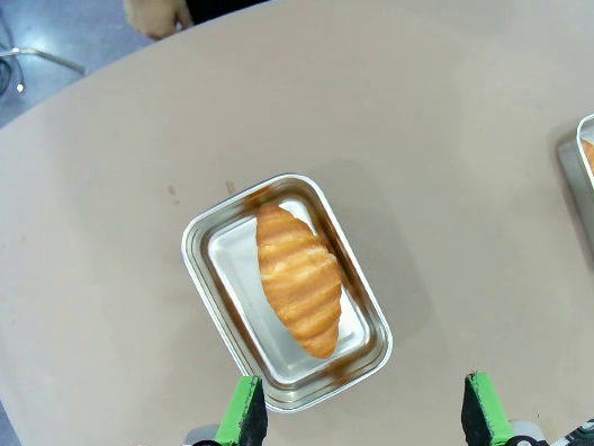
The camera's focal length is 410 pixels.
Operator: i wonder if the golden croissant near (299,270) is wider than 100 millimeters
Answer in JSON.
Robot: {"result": false}
